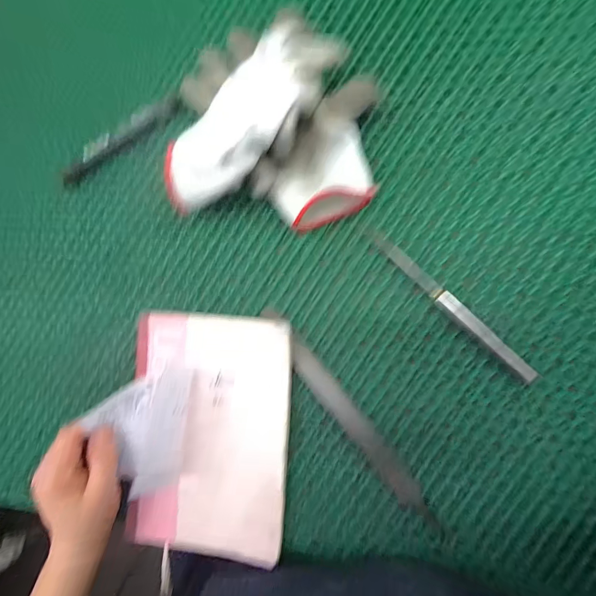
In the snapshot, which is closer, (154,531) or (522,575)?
(522,575)

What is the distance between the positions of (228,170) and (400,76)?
6.95 inches

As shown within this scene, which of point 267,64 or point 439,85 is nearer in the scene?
point 267,64

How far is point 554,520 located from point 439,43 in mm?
405

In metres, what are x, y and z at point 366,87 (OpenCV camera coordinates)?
(0.057, -0.174, 0.281)

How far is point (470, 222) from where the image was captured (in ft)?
0.943

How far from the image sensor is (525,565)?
10.41 inches

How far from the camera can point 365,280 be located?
302 millimetres

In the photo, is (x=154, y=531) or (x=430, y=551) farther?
(x=154, y=531)

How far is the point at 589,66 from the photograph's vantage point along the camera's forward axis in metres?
0.277

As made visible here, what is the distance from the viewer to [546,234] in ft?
0.909

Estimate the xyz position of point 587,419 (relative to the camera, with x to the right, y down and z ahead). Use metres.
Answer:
(0.230, 0.096, 0.268)

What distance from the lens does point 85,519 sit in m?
0.289

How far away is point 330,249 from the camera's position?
1.009 ft

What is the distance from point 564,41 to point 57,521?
580mm

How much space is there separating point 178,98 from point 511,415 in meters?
0.411

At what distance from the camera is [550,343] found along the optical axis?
0.275m

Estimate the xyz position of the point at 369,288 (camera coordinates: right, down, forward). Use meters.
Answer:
(0.063, -0.008, 0.301)

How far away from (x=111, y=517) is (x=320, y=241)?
1.022 feet

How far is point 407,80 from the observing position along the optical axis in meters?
0.300

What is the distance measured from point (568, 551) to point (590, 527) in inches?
0.99
